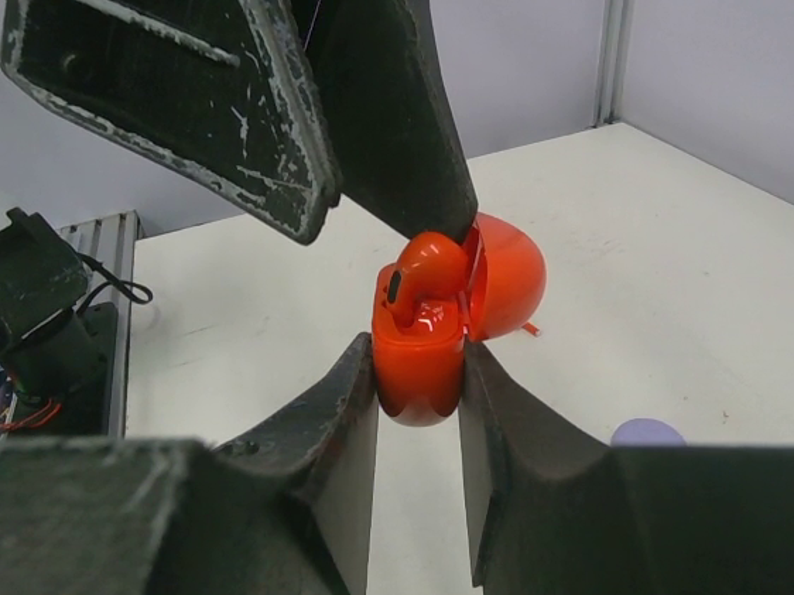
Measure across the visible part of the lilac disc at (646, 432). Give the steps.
Actual size: about 4.2 cm
Opposite edges: (613, 432), (678, 432)
Size in the image = 678 - 613 = 65 px
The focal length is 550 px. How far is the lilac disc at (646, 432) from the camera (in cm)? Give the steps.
Depth = focal length * actual size / size in the image = 550 * 4.2 / 65 = 35.5 cm
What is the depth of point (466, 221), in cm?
13.0
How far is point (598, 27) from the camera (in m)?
0.82
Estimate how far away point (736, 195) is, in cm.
63.5
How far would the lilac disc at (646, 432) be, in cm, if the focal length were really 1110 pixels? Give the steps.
Depth = focal length * actual size / size in the image = 1110 * 4.2 / 65 = 71.7 cm
